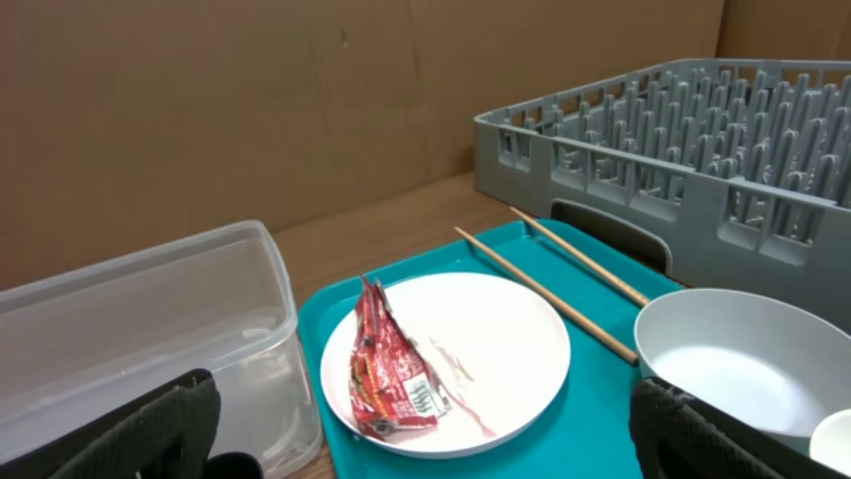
If the right half of the photo were blacked out, could you still see the part of the teal tray near (575, 445)?
(A) no (B) yes
(A)
Laying a cloth over one half of the frame, right or left, which half leaves the part of the teal tray near (575, 445) covered?
(A) right (B) left
(A)
